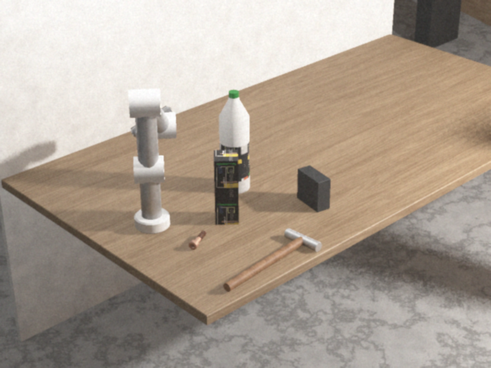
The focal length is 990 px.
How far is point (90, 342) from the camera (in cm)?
330.1
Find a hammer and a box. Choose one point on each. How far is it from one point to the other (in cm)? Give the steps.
Hammer: pixel (274, 257), depth ≈ 258.2 cm
Box: pixel (314, 188), depth ≈ 280.8 cm
Offset across the image ≈ 21.6 cm
Depth offset = 280.8 − 258.2 = 22.6 cm
Straight-line distance = √(offset across the image² + depth offset²) = √(21.6² + 22.6²) = 31.3 cm
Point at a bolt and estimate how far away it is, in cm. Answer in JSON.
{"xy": [197, 240], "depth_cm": 266.7}
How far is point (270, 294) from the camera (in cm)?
353.4
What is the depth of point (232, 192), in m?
2.723
